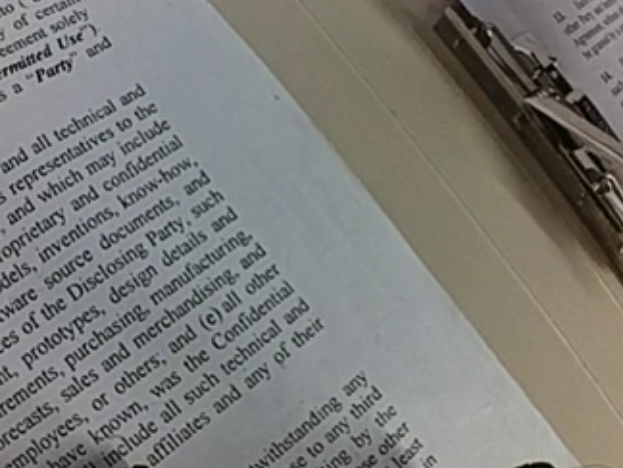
point 473,282 vs point 260,357 nearer: point 260,357
the clip located at 560,151 z distance from camera: 0.156 meters
point 91,237 camera range: 0.116 meters
